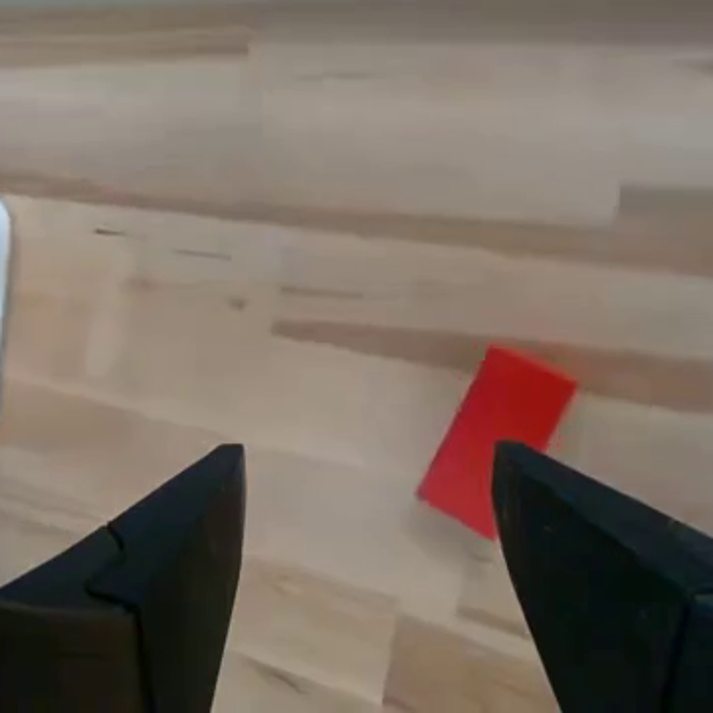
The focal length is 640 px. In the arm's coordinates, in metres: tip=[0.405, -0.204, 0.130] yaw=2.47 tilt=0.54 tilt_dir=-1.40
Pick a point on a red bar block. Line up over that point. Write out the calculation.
Red bar block: pixel (521, 393)
Where the gripper would land: (490, 411)
Error right in the picture ≈ 0.010 m
Error up in the picture ≈ 0.007 m
Picture right, in the arm's axes = (cos(yaw), sin(yaw)) = (cos(2.47), sin(2.47)) = (-0.783, 0.622)
Picture up, in the arm's axes = (-sin(yaw), cos(yaw)) = (-0.622, -0.783)
Move = error right · picture right + error up · picture up = 0.010 · (-0.783, 0.622) + 0.007 · (-0.622, -0.783) = (-0.012, 0.001) m
Target = tip + move = (0.405, -0.204) + (-0.012, 0.001) = (0.393, -0.203) m
Distance to move = √((-0.012)² + 0.001²) = 0.012 m
Already lined up (within 0.02 m)? 0.012 < 0.02, so yes
